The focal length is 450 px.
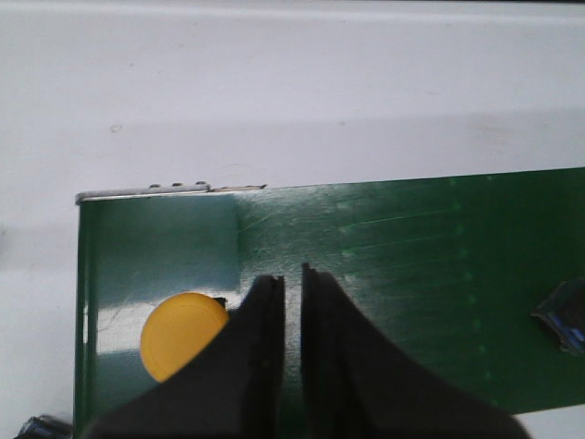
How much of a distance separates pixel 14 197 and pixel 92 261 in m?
0.12

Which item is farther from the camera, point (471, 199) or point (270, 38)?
point (270, 38)

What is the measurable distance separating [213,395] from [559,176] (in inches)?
12.03

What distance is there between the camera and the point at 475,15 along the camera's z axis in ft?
1.32

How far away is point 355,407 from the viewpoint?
0.07 meters

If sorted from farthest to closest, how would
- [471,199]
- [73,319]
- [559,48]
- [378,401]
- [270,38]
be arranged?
[559,48] → [270,38] → [73,319] → [471,199] → [378,401]

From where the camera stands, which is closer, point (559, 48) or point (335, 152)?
point (335, 152)

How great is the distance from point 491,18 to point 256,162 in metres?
0.25

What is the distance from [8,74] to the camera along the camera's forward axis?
34.8cm

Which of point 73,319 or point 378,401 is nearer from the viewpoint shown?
point 378,401

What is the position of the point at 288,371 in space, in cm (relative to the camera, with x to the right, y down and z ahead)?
(-0.2, 8.7, 26.3)

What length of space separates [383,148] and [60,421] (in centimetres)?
30.2

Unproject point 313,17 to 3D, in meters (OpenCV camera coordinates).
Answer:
(0.018, -0.175, 0.386)

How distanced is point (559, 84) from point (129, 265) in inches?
15.03

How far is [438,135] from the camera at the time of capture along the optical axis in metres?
0.37

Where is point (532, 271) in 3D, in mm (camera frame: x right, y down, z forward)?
(150, 32, 287)

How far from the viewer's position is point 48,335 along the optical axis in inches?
12.45

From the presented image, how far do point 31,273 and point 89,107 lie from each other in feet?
0.42

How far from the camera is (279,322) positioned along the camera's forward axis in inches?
4.26

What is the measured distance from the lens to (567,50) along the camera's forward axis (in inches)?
15.93

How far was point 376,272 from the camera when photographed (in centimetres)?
27.8

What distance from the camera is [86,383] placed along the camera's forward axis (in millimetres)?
251

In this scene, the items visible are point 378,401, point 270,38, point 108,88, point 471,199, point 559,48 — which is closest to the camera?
point 378,401
